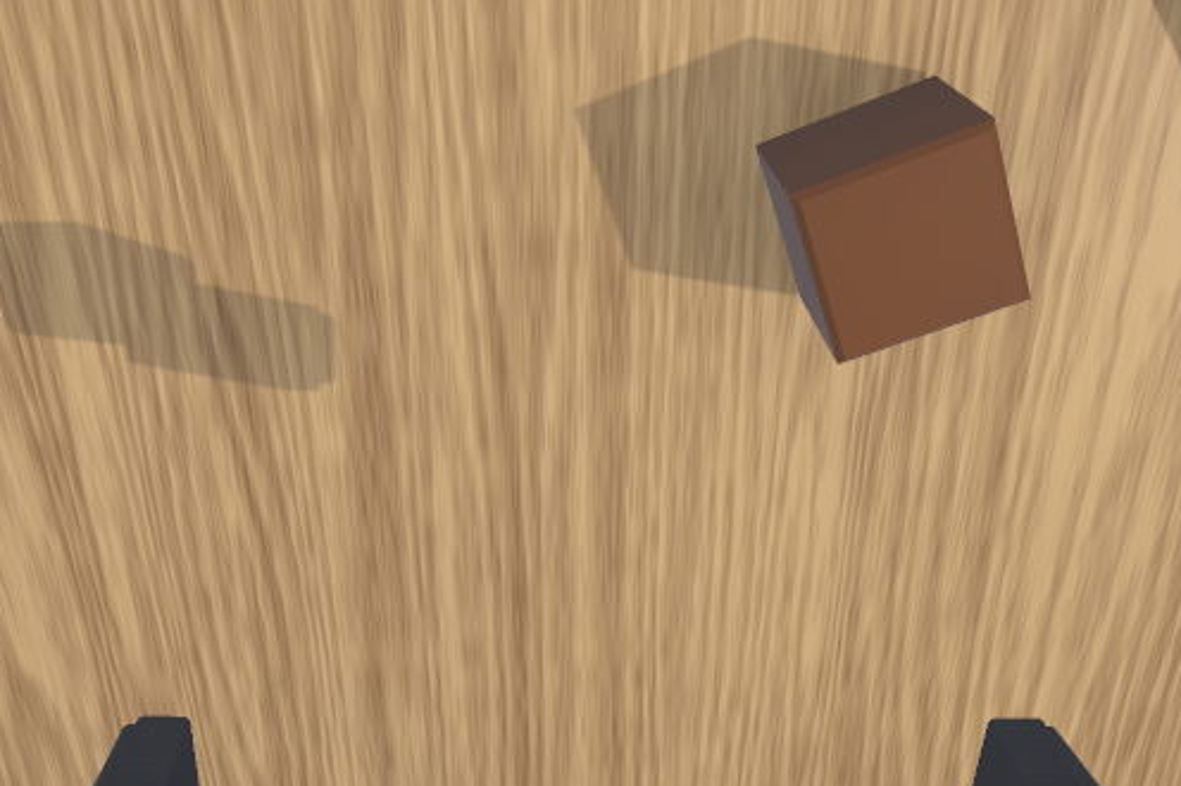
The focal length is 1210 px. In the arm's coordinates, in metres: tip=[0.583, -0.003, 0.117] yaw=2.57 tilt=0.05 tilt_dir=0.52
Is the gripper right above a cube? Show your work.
Cube: at (896, 217)
Spot straight below the gripper: (555, 423)
Error right in the image ≈ 0.042 m
Error up in the image ≈ 0.046 m
Image right, in the arm's axes = (cos(yaw), sin(yaw)) = (cos(2.57), sin(2.57)) = (-0.841, 0.541)
Image up, in the arm's axes = (-sin(yaw), cos(yaw)) = (-0.541, -0.841)
Move = error right * image right + error up * image up = 0.042 * (-0.841, 0.541) + 0.046 * (-0.541, -0.841) = (-0.060, -0.016) m
New position = tip + move = (0.583, -0.003) + (-0.060, -0.016) = (0.523, -0.019) m
Length of the move = sqrt((-0.060)^2 + (-0.016)^2) = 0.062 m
Lined up (within 0.02 m)? 0.062 >= 0.02, so no
